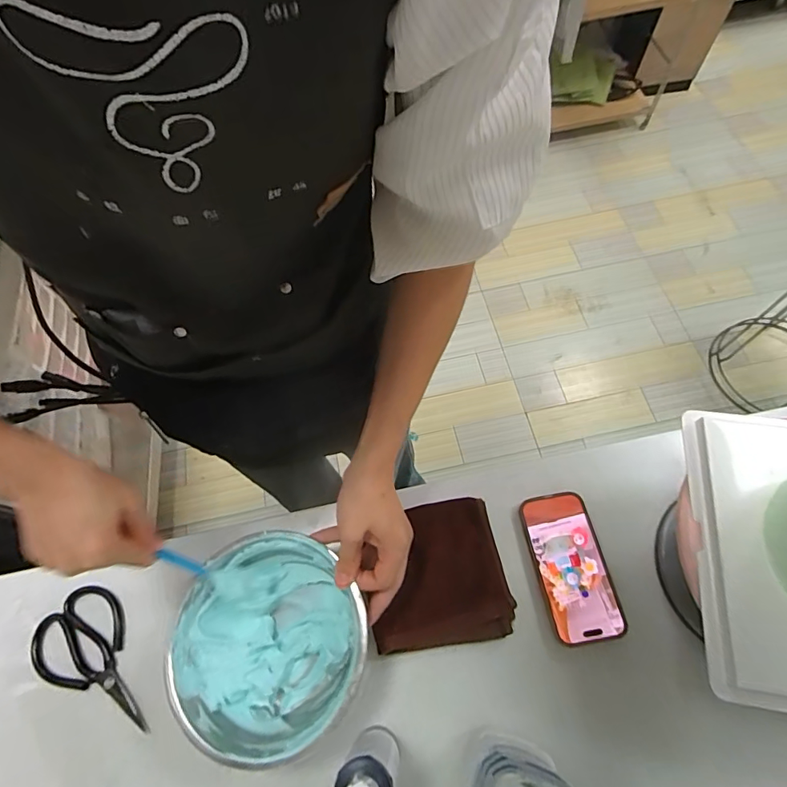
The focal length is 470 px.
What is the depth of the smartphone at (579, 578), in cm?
50.5
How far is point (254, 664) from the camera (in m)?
0.434
